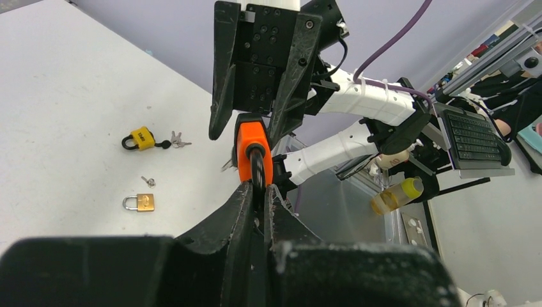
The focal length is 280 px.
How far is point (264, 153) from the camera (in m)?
0.154
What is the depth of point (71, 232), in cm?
47.5
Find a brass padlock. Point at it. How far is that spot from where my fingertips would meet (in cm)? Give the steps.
Where the fingertips would meet: pixel (259, 188), depth ≈ 14.9 cm
Brass padlock: pixel (146, 198), depth ≈ 56.7 cm
Forward = object depth − fingertip depth = 56.7 − 14.9 = 41.8 cm
Right of the fingertips ≈ -24.9 cm
Down from the fingertips ≈ 6.9 cm
Distance = √(forward² + right² + down²) = √(41.8² + (-24.9)² + 6.9²) = 49.1 cm
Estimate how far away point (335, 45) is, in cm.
72.4
